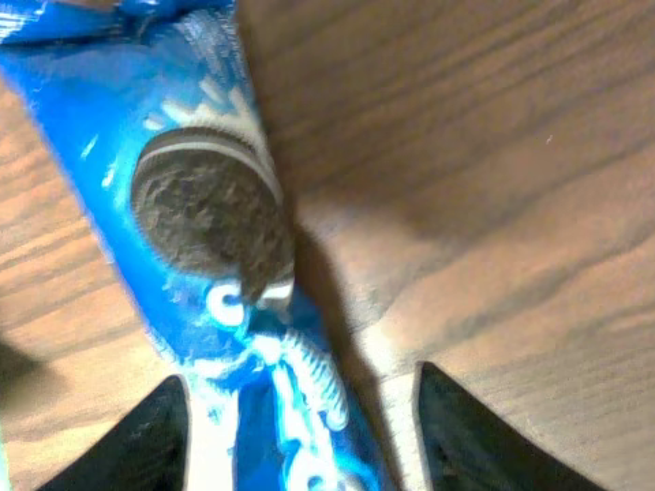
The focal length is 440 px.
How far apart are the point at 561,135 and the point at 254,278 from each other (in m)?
0.089

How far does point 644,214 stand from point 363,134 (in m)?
0.078

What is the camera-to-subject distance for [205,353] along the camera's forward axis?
0.364 ft

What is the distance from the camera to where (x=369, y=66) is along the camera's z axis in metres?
0.119

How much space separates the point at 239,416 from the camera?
0.391 ft

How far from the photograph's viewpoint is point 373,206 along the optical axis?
12.7 centimetres

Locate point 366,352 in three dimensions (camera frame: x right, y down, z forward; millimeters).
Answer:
(12, 33, 138)

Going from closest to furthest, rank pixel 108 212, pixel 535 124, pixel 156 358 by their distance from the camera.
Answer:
pixel 108 212 < pixel 535 124 < pixel 156 358

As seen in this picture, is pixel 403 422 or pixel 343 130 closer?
pixel 343 130

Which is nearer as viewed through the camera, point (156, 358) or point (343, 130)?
point (343, 130)

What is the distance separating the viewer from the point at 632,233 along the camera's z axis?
5.00 inches

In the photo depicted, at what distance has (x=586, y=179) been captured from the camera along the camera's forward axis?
124 millimetres

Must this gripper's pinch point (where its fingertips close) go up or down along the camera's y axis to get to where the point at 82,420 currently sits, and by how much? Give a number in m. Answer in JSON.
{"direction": "down", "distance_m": 0.028}

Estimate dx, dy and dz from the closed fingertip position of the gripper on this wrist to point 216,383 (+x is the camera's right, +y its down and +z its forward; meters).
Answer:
(-0.021, 0.003, 0.021)

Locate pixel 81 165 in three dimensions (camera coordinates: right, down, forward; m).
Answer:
(-0.058, -0.019, 0.099)

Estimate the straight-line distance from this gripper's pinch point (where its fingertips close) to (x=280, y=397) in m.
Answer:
0.021

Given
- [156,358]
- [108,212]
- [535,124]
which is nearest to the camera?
[108,212]

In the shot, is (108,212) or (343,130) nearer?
(108,212)

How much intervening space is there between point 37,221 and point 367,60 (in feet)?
0.366

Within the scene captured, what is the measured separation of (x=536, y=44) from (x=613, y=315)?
0.257 feet

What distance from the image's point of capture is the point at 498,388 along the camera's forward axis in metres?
0.140

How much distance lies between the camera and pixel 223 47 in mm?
105

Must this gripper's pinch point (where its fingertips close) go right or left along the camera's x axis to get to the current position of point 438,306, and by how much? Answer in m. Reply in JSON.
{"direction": "right", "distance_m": 0.041}

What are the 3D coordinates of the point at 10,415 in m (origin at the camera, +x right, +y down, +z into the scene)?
(-0.116, 0.062, 0.151)

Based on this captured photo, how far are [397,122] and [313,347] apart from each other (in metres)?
0.064

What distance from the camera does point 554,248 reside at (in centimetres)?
12.9

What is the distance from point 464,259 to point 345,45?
0.222 feet
